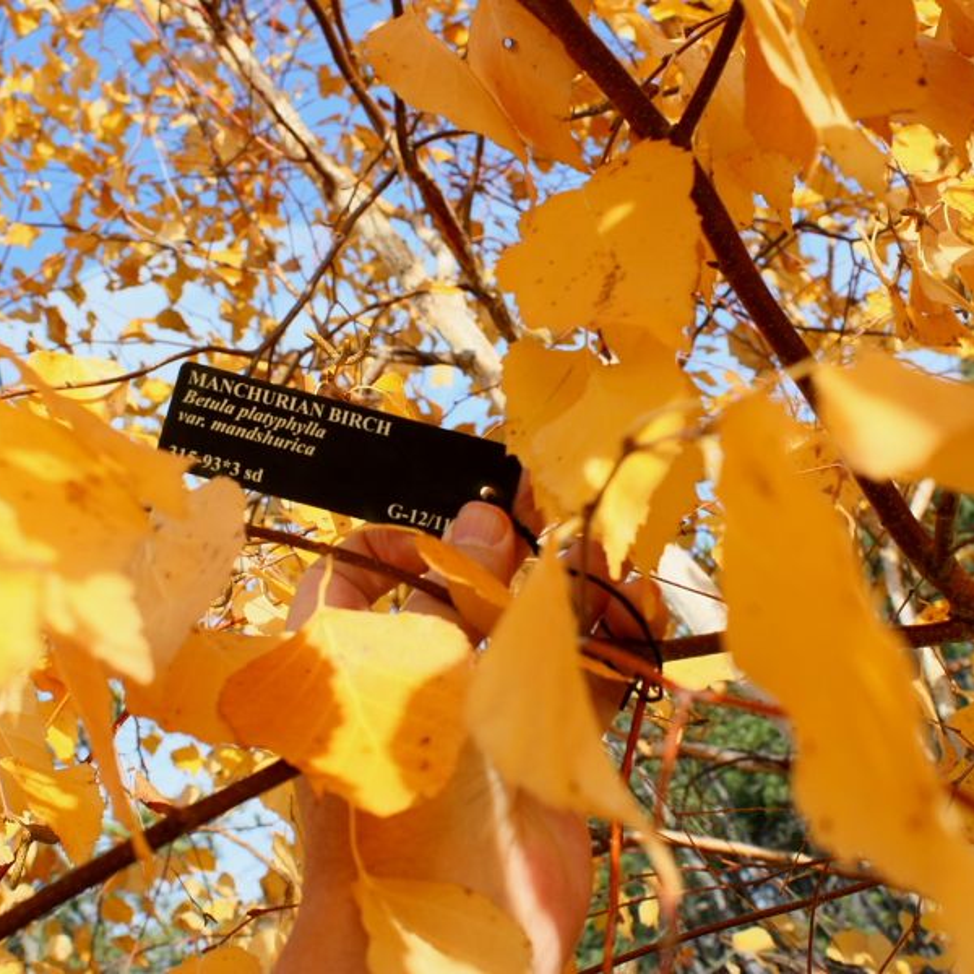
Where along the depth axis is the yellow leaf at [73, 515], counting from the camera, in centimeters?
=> 19.8 cm.
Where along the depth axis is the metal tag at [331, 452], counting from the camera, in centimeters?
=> 35.7 cm.
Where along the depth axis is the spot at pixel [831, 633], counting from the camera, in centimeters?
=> 17.9 cm.
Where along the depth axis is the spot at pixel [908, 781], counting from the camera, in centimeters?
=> 17.6 cm.
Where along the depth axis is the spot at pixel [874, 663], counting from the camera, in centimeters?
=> 17.8 cm.
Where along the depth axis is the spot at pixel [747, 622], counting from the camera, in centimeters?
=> 18.5 cm.
